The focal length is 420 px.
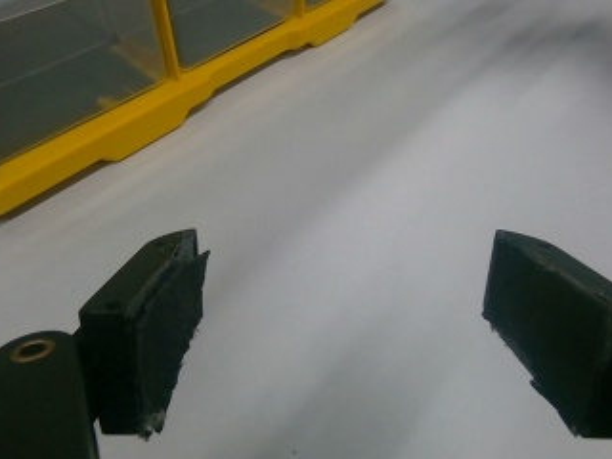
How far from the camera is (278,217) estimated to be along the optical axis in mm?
237

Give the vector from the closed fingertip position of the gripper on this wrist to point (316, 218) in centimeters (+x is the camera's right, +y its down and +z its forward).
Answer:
(-0.4, -1.4, 12.4)

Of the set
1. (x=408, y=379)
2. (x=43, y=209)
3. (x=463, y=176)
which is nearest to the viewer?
(x=408, y=379)

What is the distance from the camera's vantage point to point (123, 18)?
22.1 centimetres

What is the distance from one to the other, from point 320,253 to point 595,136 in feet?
0.752

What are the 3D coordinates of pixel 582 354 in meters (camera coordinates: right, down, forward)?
(0.048, 0.022, 0.071)

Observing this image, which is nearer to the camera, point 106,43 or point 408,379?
point 408,379

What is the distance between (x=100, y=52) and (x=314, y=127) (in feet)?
0.443

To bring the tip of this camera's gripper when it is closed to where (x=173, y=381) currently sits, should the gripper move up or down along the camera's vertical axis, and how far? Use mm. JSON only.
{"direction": "down", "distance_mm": 22}

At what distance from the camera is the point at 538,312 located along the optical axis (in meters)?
0.081

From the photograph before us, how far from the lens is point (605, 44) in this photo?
38.1cm

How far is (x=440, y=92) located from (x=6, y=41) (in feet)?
0.899

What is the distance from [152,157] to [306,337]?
0.497 ft

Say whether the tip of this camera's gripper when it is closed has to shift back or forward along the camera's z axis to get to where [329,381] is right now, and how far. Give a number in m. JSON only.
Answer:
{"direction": "forward", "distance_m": 0.069}

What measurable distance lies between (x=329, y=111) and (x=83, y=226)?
17.7cm

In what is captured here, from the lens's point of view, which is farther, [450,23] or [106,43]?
[450,23]

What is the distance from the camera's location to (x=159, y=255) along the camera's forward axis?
0.085m

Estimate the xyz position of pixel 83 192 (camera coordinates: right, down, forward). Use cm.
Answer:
(-13.0, -2.2, 24.2)

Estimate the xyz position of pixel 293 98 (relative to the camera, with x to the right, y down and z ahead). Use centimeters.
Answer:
(-0.9, -9.6, 30.5)

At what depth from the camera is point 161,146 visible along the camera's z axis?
0.878 feet

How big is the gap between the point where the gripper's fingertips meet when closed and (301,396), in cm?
9.2

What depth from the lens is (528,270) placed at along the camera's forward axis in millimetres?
84

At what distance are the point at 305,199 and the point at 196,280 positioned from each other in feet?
0.512

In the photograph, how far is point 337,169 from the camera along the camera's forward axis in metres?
0.263

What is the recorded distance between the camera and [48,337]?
67 mm

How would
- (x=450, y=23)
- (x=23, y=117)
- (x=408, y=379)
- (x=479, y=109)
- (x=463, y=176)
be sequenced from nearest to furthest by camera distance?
(x=408, y=379), (x=23, y=117), (x=463, y=176), (x=479, y=109), (x=450, y=23)

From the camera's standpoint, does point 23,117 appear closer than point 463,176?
Yes
